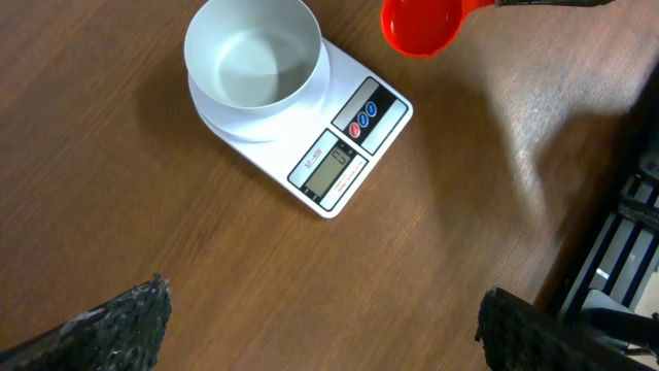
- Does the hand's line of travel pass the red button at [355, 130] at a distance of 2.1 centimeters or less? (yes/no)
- No.
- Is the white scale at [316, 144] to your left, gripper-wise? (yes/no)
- Yes.
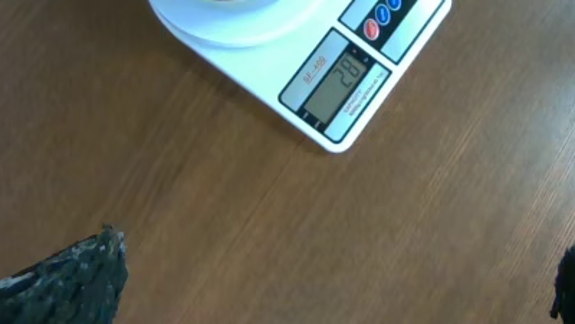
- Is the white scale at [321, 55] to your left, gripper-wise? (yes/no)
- Yes.
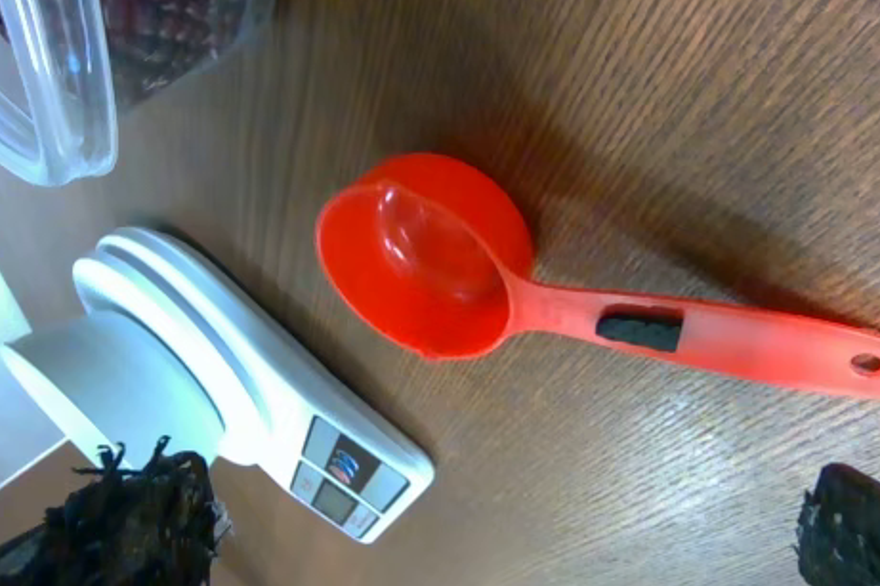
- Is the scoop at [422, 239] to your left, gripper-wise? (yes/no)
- Yes.
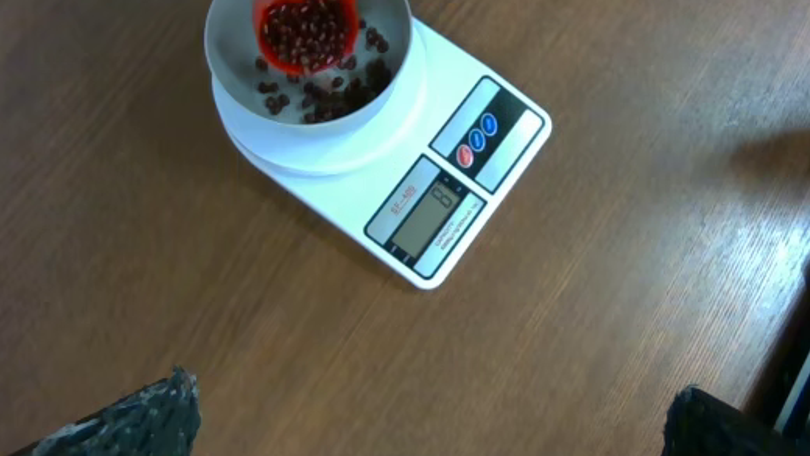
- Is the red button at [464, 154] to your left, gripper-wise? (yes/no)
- No.
